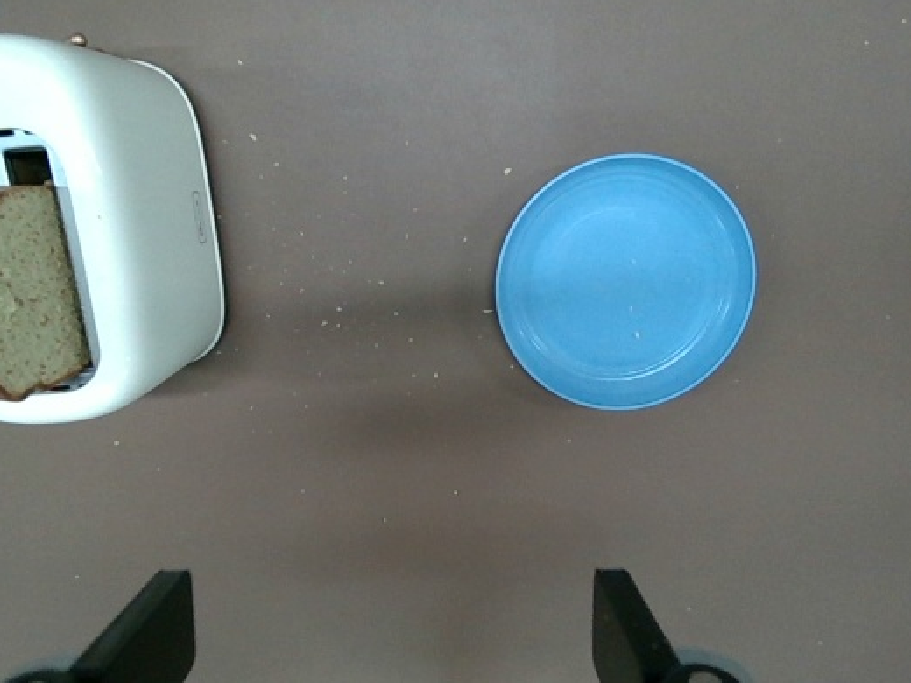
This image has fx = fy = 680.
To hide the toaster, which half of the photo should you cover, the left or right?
left
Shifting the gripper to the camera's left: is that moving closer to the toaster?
yes
